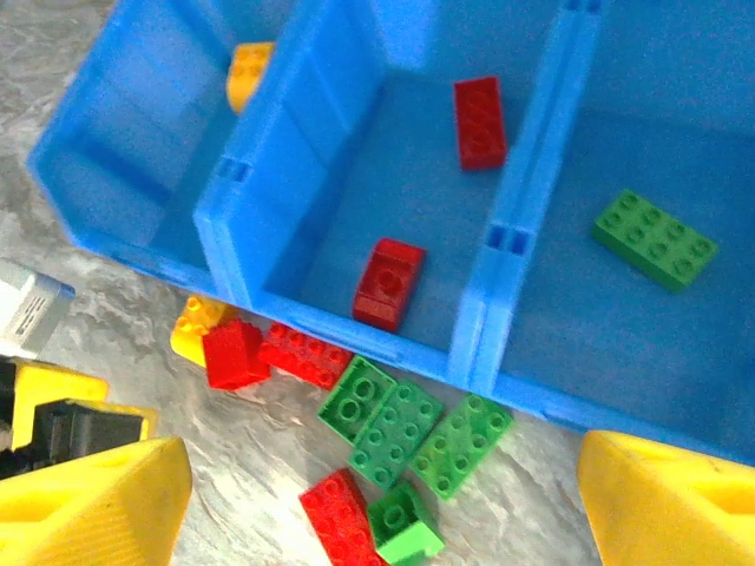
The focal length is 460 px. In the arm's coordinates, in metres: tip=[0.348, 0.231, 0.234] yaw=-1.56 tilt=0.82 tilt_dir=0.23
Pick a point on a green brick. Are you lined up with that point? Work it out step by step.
Green brick: at (654, 242)
Where the gripper would land if lowered vertically: (461, 453)
Gap right in the picture ≈ 0.126 m
Gap up in the picture ≈ 0.118 m
Picture right, in the arm's axes = (cos(yaw), sin(yaw)) = (cos(-1.56), sin(-1.56)) = (0.011, -1.000)
Picture up, in the arm's axes = (-sin(yaw), cos(yaw)) = (1.000, 0.011)
Move = gap right · picture right + gap up · picture up = 0.126 · (0.011, -1.000) + 0.118 · (1.000, 0.011) = (0.119, -0.125) m
Goal = tip + move = (0.348, 0.231) + (0.119, -0.125) = (0.467, 0.106) m
Length of the move = √(0.119² + (-0.125)²) = 0.173 m
Lined up (within 0.02 m)? 0.173 ≥ 0.02, so no
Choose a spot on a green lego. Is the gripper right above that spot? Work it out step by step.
Green lego: at (409, 413)
Where the gripper would land if lowered vertically: (461, 453)
Gap right in the picture ≈ -0.031 m
Gap up in the picture ≈ 0.024 m
Picture right, in the arm's axes = (cos(yaw), sin(yaw)) = (cos(-1.56), sin(-1.56)) = (0.011, -1.000)
Picture up, in the arm's axes = (-sin(yaw), cos(yaw)) = (1.000, 0.011)
Move = gap right · picture right + gap up · picture up = -0.031 · (0.011, -1.000) + 0.024 · (1.000, 0.011) = (0.024, 0.031) m
Goal = tip + move = (0.348, 0.231) + (0.024, 0.031) = (0.372, 0.262) m
Length of the move = √(0.024² + 0.031²) = 0.039 m
Lined up (within 0.02 m)? 0.039 ≥ 0.02, so no
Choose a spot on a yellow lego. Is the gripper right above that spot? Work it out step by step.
Yellow lego: at (250, 56)
Where the gripper would land if lowered vertically: (461, 453)
Gap right in the picture ≈ -0.140 m
Gap up in the picture ≈ 0.304 m
Picture right, in the arm's axes = (cos(yaw), sin(yaw)) = (cos(-1.56), sin(-1.56)) = (0.011, -1.000)
Picture up, in the arm's axes = (-sin(yaw), cos(yaw)) = (1.000, 0.011)
Move = gap right · picture right + gap up · picture up = -0.140 · (0.011, -1.000) + 0.304 · (1.000, 0.011) = (0.302, 0.143) m
Goal = tip + move = (0.348, 0.231) + (0.302, 0.143) = (0.650, 0.374) m
Length of the move = √(0.302² + 0.143²) = 0.334 m
Lined up (within 0.02 m)? 0.334 ≥ 0.02, so no
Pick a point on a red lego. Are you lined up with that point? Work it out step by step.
Red lego: at (484, 146)
Where the gripper would land if lowered vertically: (461, 453)
Gap right in the picture ≈ 0.033 m
Gap up in the picture ≈ 0.200 m
Picture right, in the arm's axes = (cos(yaw), sin(yaw)) = (cos(-1.56), sin(-1.56)) = (0.011, -1.000)
Picture up, in the arm's axes = (-sin(yaw), cos(yaw)) = (1.000, 0.011)
Move = gap right · picture right + gap up · picture up = 0.033 · (0.011, -1.000) + 0.200 · (1.000, 0.011) = (0.200, -0.031) m
Goal = tip + move = (0.348, 0.231) + (0.200, -0.031) = (0.548, 0.200) m
Length of the move = √(0.200² + (-0.031)²) = 0.202 m
Lined up (within 0.02 m)? 0.202 ≥ 0.02, so no
